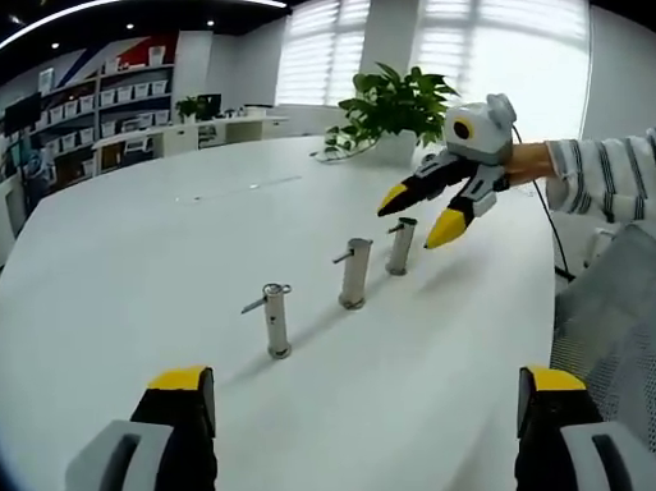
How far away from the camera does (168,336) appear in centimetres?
19.8

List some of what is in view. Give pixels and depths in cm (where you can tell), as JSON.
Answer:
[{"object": "striped sleeve", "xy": [651, 184]}, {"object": "potted plant", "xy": [403, 100], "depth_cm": 72.9}]

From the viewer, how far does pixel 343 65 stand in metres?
2.816

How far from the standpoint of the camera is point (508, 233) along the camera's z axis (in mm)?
453

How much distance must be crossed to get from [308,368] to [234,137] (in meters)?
4.004

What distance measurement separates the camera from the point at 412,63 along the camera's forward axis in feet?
7.180

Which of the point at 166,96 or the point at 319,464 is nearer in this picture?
the point at 319,464

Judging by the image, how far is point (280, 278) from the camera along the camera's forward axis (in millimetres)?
288

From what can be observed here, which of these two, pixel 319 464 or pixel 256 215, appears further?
pixel 256 215

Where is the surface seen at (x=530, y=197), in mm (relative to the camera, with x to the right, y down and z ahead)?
(748, -189, 797)

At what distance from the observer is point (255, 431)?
0.458 feet

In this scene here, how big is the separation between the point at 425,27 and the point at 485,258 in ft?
9.217

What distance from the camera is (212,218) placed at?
408 mm

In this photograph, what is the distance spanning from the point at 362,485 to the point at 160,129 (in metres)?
3.153

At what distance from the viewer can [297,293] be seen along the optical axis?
0.267 metres

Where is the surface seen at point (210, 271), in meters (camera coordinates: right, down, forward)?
(-0.134, 0.029, 0.286)

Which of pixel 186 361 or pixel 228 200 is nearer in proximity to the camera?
pixel 186 361

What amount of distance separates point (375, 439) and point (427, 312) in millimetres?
144
